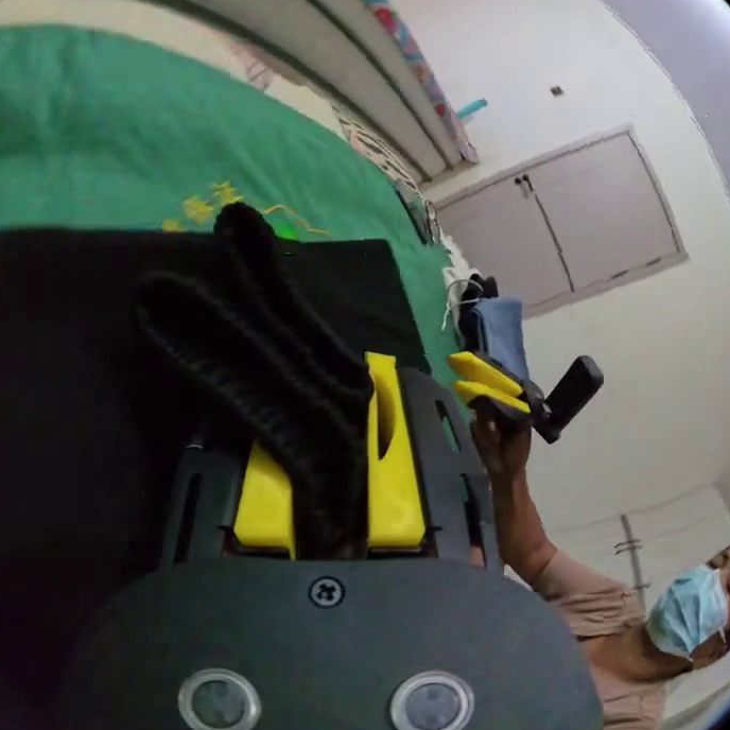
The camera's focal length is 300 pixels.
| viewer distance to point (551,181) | 2.06 metres |
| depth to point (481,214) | 2.46 metres |
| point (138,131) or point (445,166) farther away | Point (445,166) |
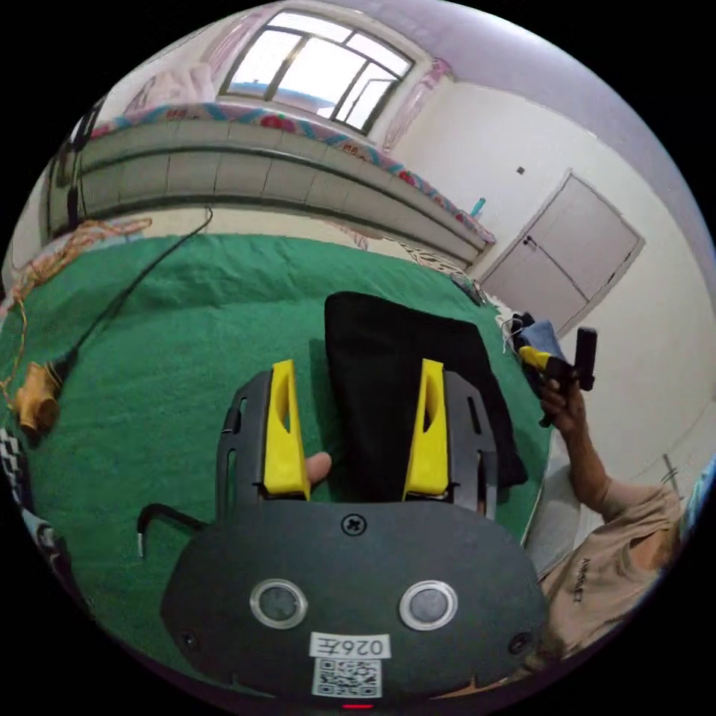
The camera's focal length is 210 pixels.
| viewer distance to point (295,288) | 0.37 metres |
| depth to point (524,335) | 0.73 metres |
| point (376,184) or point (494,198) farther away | Point (494,198) |
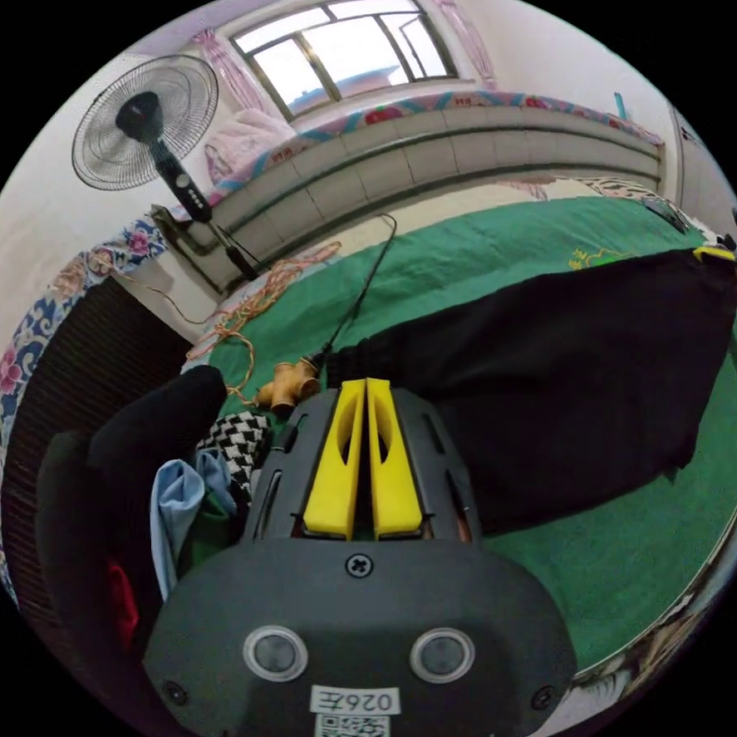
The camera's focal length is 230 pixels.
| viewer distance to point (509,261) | 0.39 metres |
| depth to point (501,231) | 0.42 metres |
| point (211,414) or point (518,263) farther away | Point (518,263) |
